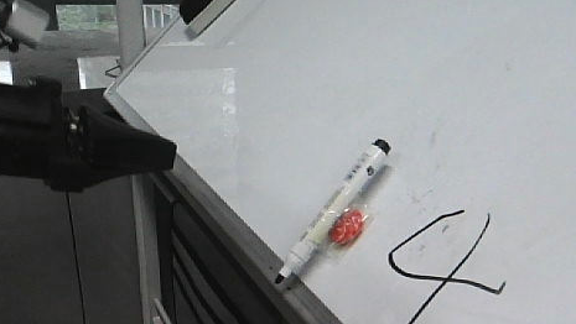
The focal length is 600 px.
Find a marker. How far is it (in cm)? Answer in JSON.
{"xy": [368, 166], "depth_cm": 43.7}
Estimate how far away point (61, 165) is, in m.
0.42
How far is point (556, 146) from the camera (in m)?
0.38
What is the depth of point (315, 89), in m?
0.58
